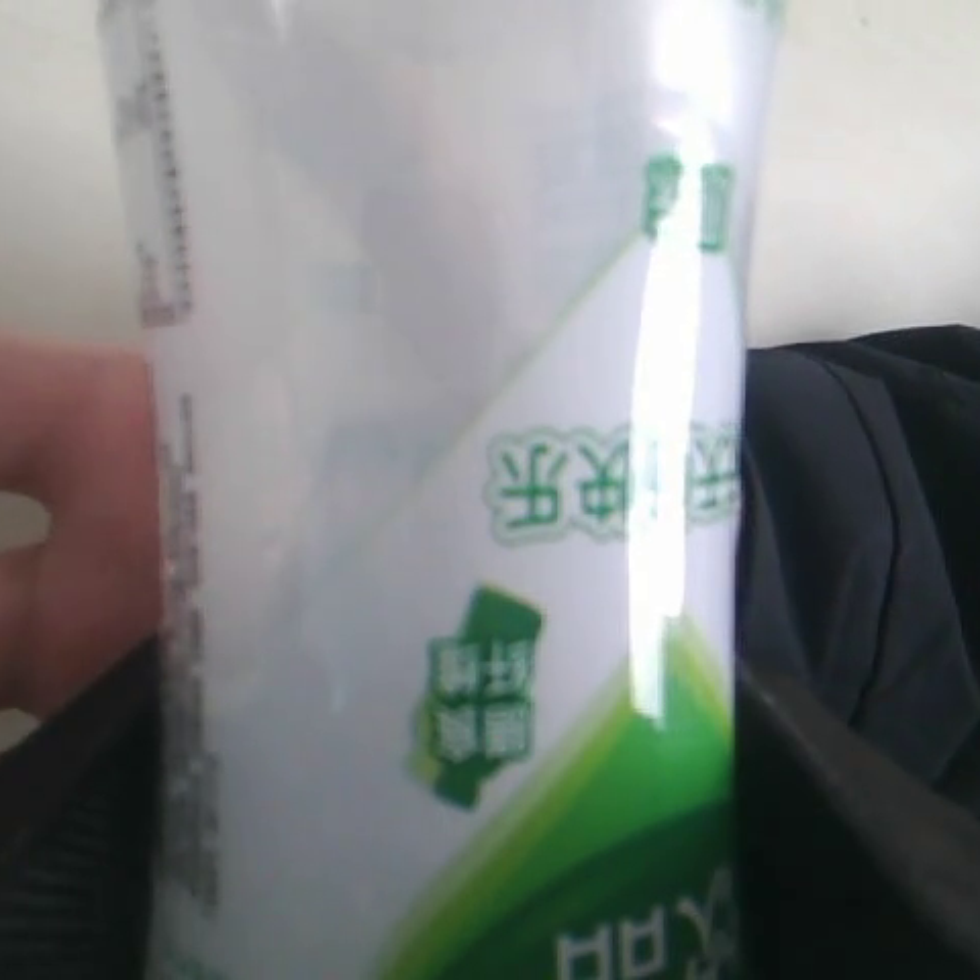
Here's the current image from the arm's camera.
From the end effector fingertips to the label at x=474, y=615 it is 4.7 cm.
